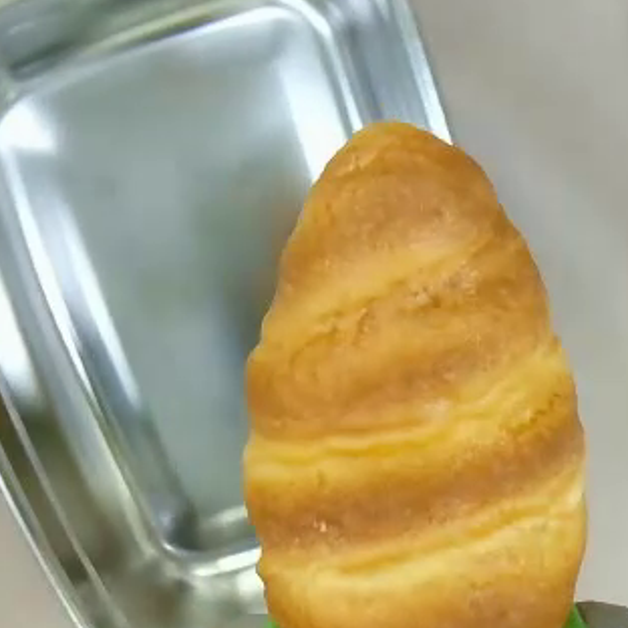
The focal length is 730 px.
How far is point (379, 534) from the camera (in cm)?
10.1
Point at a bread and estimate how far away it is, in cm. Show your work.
Pixel: (415, 453)
Endpoints: (244, 473), (582, 466)
Span in pixels = sqrt((582 - 244)**2 + (473 - 466)**2) = 338 px
Physical span ~ 5.1 cm
Depth = focal length * physical span / span in pixels = 730 * 5.1 / 338 = 11.0 cm
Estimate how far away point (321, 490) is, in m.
0.10
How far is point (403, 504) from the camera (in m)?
0.10
